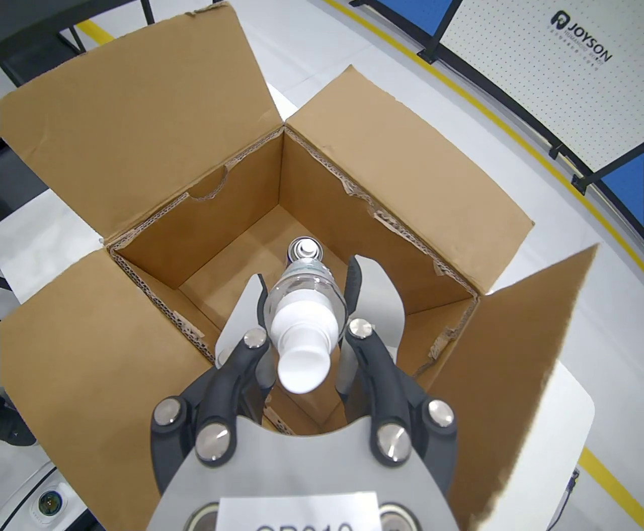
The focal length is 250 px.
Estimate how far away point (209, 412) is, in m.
0.063
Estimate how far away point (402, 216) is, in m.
0.269
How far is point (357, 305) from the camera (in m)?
0.099
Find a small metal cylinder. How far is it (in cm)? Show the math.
Position in the image: (305, 246)
Edge pixels: (287, 251), (322, 247)
Span in pixels = √((322 - 287)² + (251 - 247)²) = 35 px
True span ≈ 4.3 cm
Depth = focal length · true span / span in pixels = 250 · 4.3 / 35 = 30.7 cm
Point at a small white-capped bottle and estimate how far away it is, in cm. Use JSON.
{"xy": [305, 308], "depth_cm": 8.6}
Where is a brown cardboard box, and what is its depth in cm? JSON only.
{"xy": [166, 144], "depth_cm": 21.7}
